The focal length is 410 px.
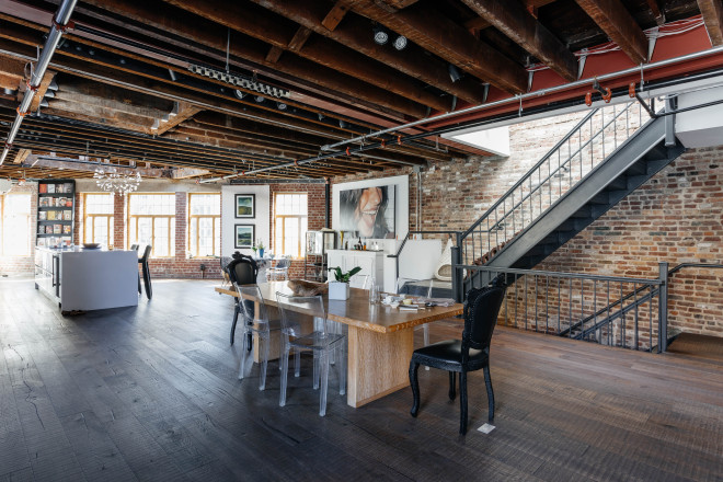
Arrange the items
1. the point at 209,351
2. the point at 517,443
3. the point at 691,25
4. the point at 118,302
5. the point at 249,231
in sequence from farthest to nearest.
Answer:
the point at 249,231, the point at 118,302, the point at 209,351, the point at 691,25, the point at 517,443

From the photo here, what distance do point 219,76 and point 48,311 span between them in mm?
5670

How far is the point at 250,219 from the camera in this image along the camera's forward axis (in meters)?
12.0

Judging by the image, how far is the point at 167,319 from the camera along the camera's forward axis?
20.5ft

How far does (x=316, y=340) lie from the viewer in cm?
320

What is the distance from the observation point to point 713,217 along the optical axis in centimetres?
547

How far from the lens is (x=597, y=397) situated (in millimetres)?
3297

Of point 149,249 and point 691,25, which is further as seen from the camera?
point 149,249

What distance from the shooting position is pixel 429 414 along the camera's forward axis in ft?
9.88

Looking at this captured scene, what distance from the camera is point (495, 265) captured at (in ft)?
20.3

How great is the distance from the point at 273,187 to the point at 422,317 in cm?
974

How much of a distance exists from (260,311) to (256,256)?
700 cm

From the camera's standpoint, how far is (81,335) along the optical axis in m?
5.27

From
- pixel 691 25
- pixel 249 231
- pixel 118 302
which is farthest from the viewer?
pixel 249 231

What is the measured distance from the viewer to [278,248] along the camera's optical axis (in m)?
12.1

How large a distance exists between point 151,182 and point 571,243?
11.3m

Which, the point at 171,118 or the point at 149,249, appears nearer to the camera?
the point at 171,118

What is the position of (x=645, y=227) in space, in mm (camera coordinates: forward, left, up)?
(6020, -4138, 199)

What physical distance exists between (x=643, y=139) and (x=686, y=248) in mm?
1949

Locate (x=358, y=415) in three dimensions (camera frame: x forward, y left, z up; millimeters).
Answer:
(2996, 20, -1266)

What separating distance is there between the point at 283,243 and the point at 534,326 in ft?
24.0

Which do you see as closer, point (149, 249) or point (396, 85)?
point (396, 85)

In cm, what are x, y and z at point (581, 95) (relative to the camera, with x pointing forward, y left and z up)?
(429, -228, 150)
